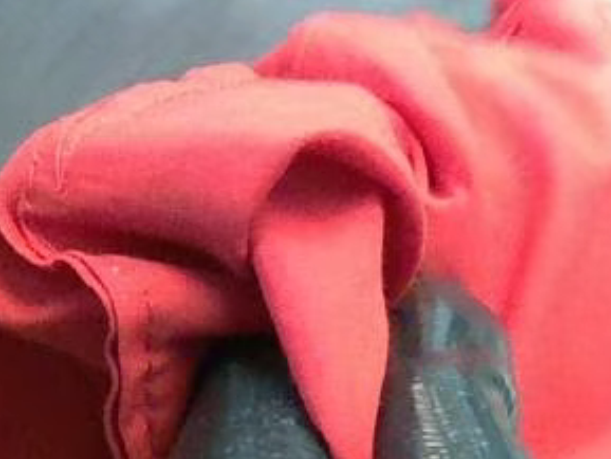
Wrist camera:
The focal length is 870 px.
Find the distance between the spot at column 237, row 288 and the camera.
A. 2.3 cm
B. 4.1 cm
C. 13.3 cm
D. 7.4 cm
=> D. 7.4 cm
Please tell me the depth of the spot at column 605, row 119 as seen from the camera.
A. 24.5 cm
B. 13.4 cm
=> B. 13.4 cm
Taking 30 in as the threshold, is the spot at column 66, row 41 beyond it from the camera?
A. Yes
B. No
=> B. No
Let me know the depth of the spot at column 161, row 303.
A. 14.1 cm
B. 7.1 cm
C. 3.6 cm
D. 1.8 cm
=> B. 7.1 cm
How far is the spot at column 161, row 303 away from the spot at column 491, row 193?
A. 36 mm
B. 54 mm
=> B. 54 mm
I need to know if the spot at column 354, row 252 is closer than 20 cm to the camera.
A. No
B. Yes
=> B. Yes
